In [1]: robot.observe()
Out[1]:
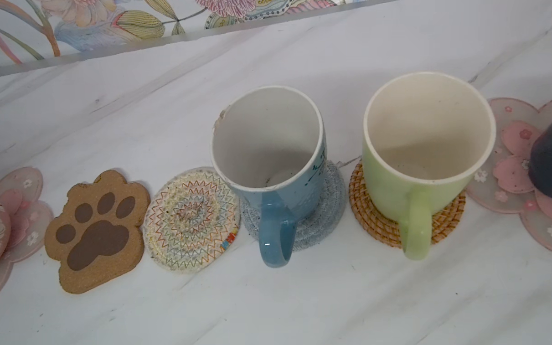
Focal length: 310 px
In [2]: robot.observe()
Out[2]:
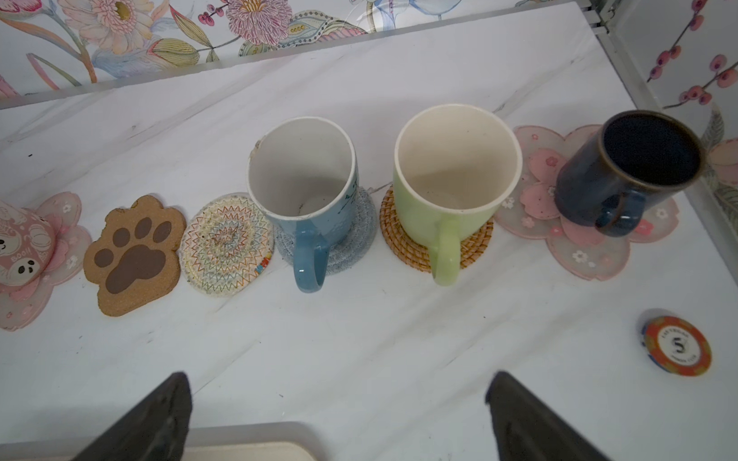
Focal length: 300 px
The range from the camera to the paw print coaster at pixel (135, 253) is 31 centimetres.
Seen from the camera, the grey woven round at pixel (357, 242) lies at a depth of 30 centimetres.
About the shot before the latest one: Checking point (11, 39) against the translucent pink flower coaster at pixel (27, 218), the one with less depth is the translucent pink flower coaster at pixel (27, 218).
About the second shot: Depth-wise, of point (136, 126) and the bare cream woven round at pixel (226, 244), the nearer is the bare cream woven round at pixel (226, 244).
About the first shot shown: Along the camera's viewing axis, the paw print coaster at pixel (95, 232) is 34 centimetres out.
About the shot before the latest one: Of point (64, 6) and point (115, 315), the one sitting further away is point (64, 6).
